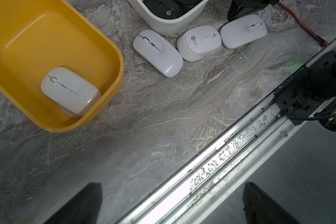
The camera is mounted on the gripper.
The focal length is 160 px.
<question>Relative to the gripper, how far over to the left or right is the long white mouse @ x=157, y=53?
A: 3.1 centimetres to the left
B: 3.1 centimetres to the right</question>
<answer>A</answer>
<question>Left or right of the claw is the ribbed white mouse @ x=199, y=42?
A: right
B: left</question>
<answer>A</answer>
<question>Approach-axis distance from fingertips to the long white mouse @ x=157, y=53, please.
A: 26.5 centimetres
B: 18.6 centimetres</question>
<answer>A</answer>
